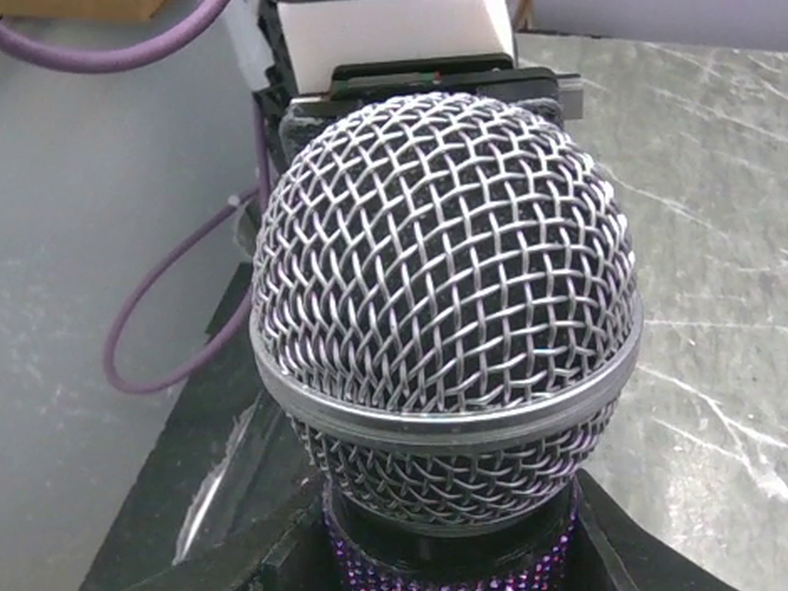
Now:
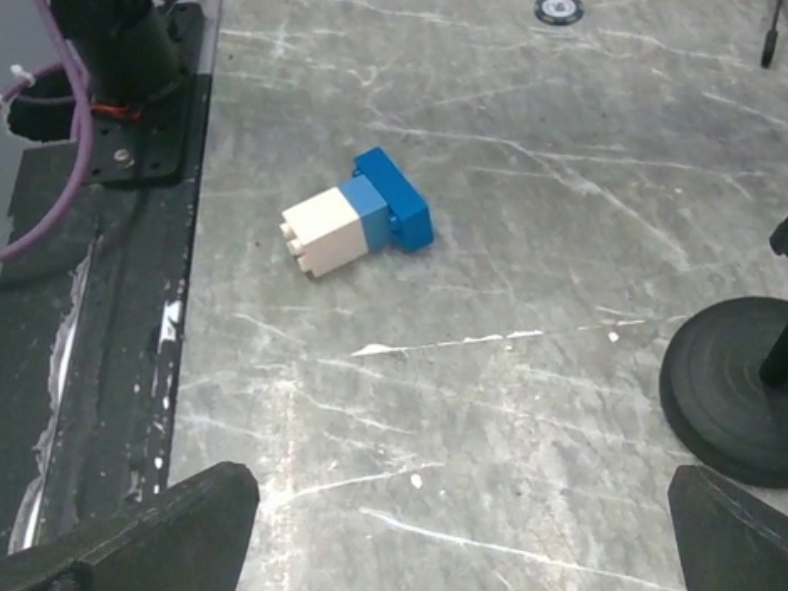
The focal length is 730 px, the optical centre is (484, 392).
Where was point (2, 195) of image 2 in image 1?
[208, 307]
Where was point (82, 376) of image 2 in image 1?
[210, 535]
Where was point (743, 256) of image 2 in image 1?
out of view
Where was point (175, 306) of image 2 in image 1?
hidden
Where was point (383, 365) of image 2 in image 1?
out of view
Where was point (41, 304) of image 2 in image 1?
[200, 444]
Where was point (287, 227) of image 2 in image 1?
hidden
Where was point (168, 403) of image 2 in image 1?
out of view
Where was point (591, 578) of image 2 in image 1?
out of view
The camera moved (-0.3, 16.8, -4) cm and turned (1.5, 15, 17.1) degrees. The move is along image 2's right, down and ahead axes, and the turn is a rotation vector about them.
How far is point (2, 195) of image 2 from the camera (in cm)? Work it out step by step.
In image 1: (208, 307)
Lens distortion: small
Without the rotation = (208, 307) rotated by (-1.5, -15, -17.1) degrees = (-50, 444)
Disparity in y = 444 - 195 = 249 px
Pixels from centre = 444 - 392 = 52 px
Depth = (focal length · move down - pixels from centre · move ahead) / disparity = (730 · 16.8 - 52 · (-4)) / 249 = (12264 - (-208)) / 249 = 12472 / 249 = 50.1 cm
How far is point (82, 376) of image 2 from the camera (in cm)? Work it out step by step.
In image 1: (210, 535)
Lens distortion: small
Without the rotation = (210, 535) rotated by (-1.5, -15, -17.1) degrees = (32, 693)
Disparity in y = 693 - 376 = 317 px
Pixels from centre = 693 - 392 = 301 px
Depth = (focal length · move down - pixels from centre · move ahead) / disparity = (730 · 16.8 - 301 · (-4)) / 317 = (12264 - (-1204)) / 317 = 13468 / 317 = 42.5 cm
